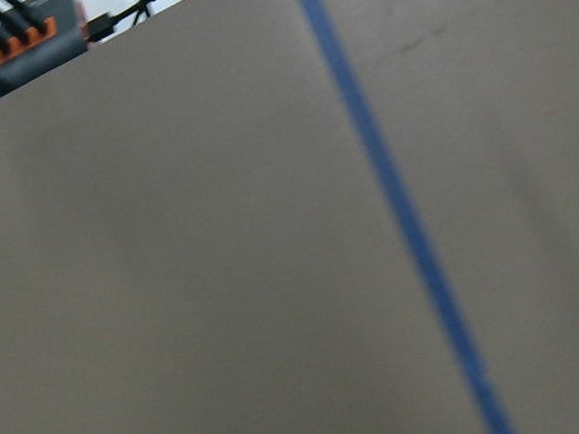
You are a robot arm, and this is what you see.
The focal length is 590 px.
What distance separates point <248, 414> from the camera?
It's roughly 27.7cm from the lens.
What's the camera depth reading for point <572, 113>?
Maybe 25.9cm.
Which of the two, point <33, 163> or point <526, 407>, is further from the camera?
That's point <33, 163>.
